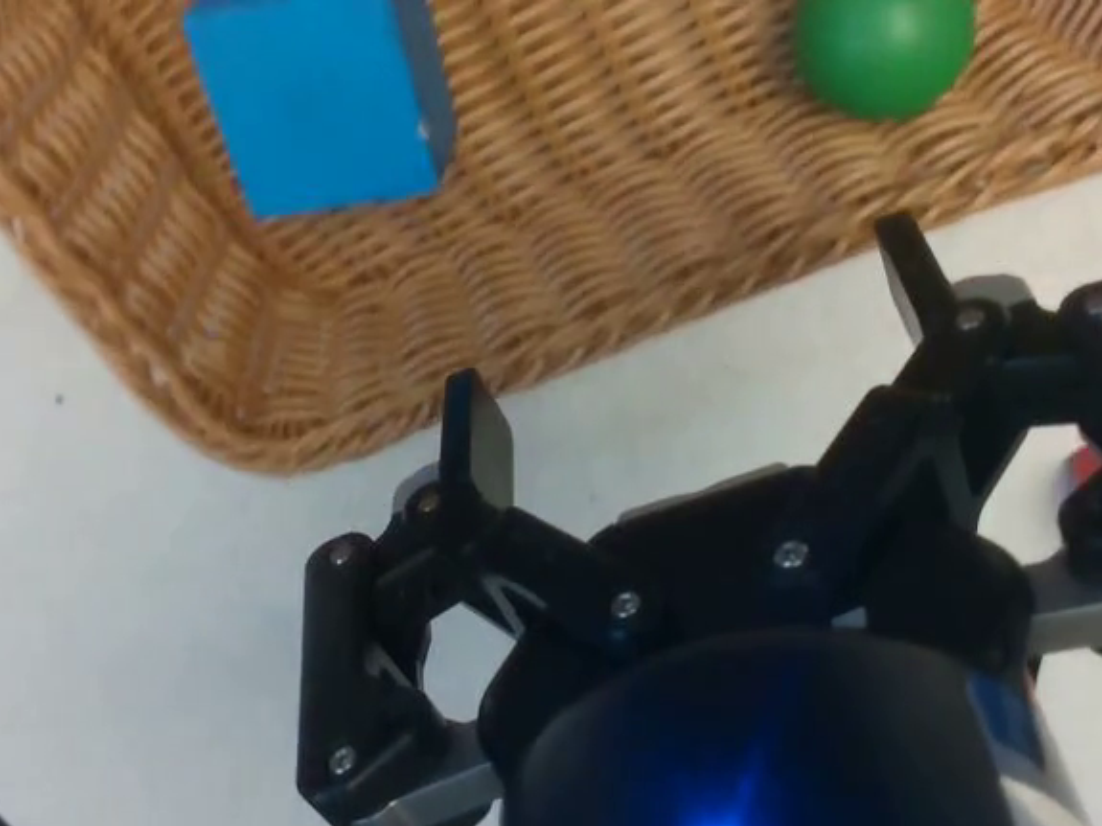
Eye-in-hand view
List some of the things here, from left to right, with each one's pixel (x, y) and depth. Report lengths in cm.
1. blue box: [317, 104]; 27.6 cm
2. green ball: [874, 60]; 28.3 cm

